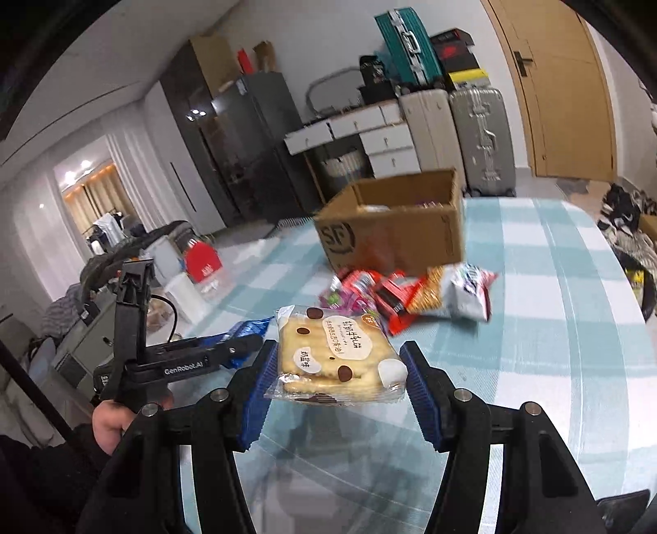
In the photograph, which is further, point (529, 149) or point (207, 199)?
point (207, 199)

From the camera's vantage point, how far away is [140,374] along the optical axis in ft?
0.55

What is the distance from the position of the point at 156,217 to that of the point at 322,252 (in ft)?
12.62

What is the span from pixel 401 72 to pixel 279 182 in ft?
5.21

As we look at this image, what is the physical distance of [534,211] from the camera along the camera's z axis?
40.9 centimetres

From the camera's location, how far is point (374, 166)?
201.0cm

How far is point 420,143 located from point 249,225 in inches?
92.76

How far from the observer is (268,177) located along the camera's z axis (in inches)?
94.46

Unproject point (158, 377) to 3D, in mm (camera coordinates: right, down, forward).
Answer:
(-171, 87, 181)

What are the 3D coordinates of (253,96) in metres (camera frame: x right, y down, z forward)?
(-0.807, -1.767, 1.781)

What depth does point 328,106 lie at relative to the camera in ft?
6.83

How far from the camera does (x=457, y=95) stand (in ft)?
4.34

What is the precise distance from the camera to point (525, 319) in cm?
24.5

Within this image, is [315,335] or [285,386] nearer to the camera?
[285,386]

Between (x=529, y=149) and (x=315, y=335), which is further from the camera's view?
(x=529, y=149)

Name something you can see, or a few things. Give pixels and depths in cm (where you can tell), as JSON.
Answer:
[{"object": "SF cardboard box", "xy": [394, 230], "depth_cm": 33.8}, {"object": "cracker pack", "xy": [335, 362]}]

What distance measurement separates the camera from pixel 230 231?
3.37 m

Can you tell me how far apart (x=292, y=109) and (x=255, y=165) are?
0.74 metres
